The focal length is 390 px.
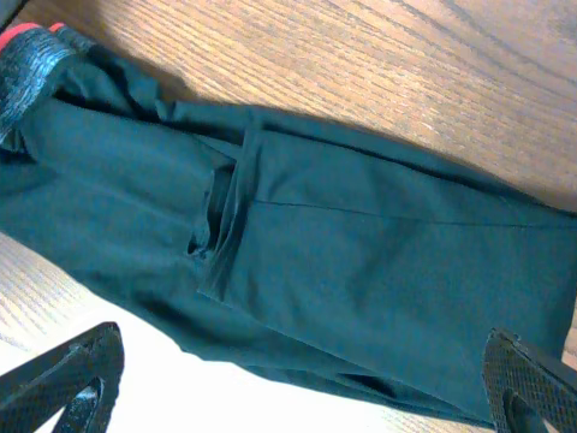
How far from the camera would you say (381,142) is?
0.285m

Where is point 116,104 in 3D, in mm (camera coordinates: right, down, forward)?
(-137, -90, 315)

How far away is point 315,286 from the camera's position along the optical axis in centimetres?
27.6

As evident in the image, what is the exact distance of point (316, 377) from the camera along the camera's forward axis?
0.931 feet

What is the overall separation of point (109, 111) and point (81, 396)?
0.930 feet

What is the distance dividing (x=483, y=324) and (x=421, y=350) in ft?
0.148

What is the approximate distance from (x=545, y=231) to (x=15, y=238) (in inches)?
16.16

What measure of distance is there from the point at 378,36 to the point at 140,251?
9.77 inches

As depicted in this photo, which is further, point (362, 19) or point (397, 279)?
point (362, 19)

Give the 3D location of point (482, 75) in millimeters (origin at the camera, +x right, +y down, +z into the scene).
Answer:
(140, -102, 273)

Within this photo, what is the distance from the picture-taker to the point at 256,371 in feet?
0.975

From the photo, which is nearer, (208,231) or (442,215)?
(442,215)

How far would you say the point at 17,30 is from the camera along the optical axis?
0.307 meters

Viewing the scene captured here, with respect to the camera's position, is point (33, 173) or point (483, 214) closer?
point (483, 214)

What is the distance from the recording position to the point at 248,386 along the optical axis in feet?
0.994

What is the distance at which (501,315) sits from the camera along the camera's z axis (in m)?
0.254

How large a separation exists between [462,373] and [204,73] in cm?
29.9

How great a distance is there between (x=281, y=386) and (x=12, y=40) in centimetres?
33.7

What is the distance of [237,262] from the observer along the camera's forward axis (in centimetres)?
29.0

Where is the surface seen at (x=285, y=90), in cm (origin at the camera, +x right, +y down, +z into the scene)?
(-0.2, -9.9, 30.9)

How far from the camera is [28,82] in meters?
0.308
